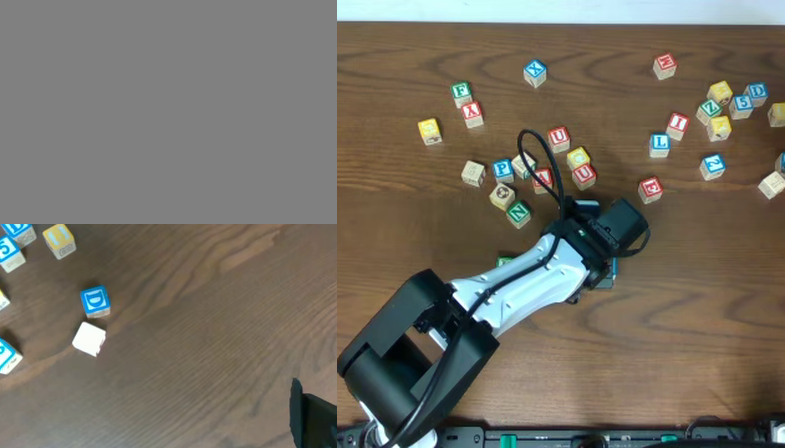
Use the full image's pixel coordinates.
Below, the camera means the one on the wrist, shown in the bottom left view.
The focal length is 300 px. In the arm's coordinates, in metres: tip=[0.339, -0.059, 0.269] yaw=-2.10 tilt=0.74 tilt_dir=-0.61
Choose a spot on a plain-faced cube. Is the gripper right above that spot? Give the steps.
Plain-faced cube: at (88, 338)
Where the gripper would land: (118, 420)
Error right in the picture ~ -0.038 m
Error up in the picture ~ 0.093 m
Picture right, in the arm's axes = (cos(yaw), sin(yaw)) = (cos(-2.10), sin(-2.10)) = (-0.505, -0.863)
Picture up, in the arm's axes = (-sin(yaw), cos(yaw)) = (0.863, -0.505)
Move = error right * picture right + error up * picture up = -0.038 * (-0.505, -0.863) + 0.093 * (0.863, -0.505) = (0.099, -0.014) m
Target = tip + move = (0.339, -0.059) + (0.099, -0.014) = (0.438, -0.073) m
Length of the move = sqrt(0.099**2 + (-0.014)**2) = 0.100 m
Lined up (within 0.02 m)? 0.100 >= 0.02, so no
